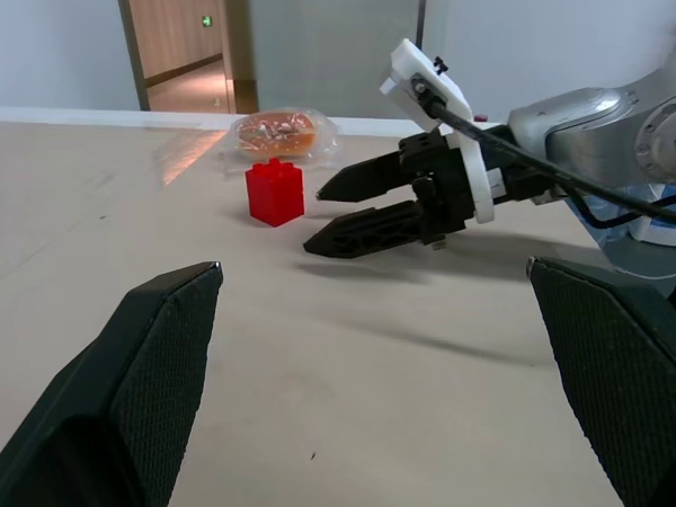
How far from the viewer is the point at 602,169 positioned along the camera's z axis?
0.797 ft

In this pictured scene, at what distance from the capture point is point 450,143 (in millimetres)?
248

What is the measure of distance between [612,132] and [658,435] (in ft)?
0.72

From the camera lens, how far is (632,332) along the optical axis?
66mm

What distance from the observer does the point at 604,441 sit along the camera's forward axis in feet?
0.24

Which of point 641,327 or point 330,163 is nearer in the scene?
point 641,327

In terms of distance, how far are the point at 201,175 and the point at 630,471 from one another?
431 millimetres

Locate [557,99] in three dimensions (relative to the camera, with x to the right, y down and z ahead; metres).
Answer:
(0.129, -0.091, 0.259)

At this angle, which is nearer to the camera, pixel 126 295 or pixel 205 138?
pixel 126 295

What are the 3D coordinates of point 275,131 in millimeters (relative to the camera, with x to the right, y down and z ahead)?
(-63, -125, 450)

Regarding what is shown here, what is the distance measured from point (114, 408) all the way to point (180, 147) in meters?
0.51

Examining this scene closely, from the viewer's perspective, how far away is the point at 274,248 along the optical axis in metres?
0.31

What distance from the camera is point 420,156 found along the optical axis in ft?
0.82

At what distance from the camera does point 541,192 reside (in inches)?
10.12

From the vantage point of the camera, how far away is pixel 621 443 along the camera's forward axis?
0.227ft

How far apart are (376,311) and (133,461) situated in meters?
0.19

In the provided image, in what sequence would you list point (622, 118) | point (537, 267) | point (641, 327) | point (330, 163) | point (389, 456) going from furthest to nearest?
point (330, 163) > point (622, 118) > point (389, 456) > point (537, 267) > point (641, 327)

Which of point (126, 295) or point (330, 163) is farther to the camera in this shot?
point (330, 163)

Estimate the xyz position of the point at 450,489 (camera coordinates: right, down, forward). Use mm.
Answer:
(40, 85, 158)

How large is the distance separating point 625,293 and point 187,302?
7.6 centimetres

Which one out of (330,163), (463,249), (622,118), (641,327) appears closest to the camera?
(641,327)

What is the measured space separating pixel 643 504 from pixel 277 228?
0.958 feet

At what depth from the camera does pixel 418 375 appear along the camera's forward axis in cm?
20.6
